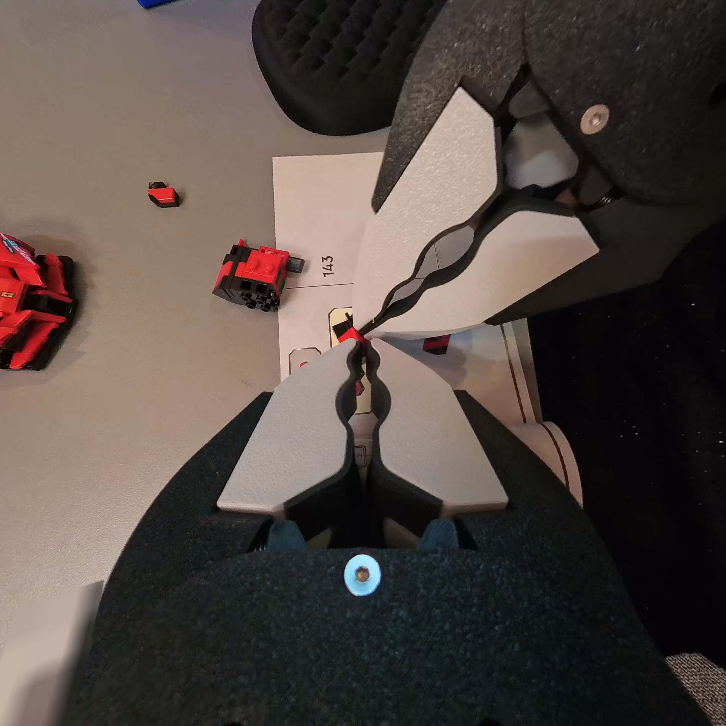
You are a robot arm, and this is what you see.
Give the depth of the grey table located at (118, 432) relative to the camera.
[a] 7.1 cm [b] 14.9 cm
[b]
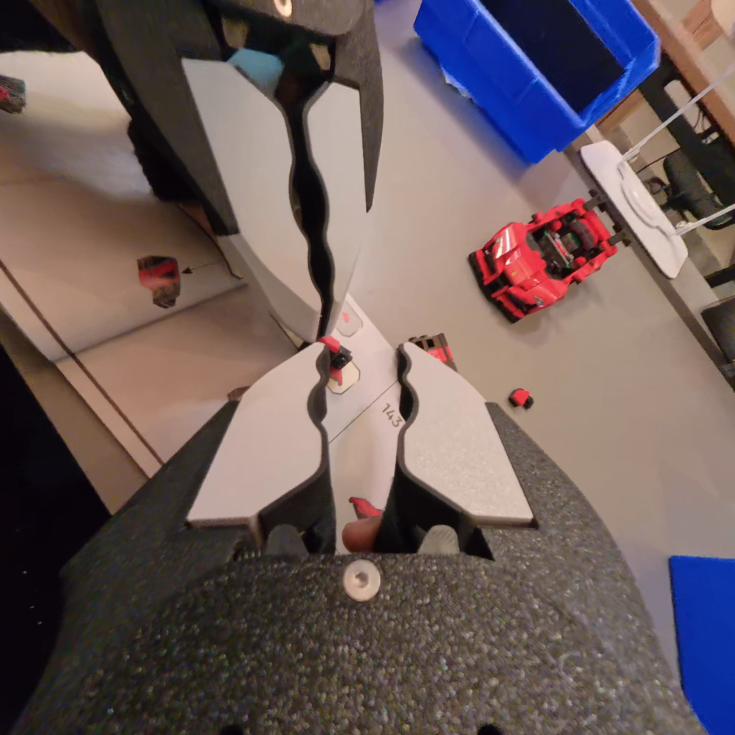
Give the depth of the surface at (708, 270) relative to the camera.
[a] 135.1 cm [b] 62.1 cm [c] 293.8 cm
[c]
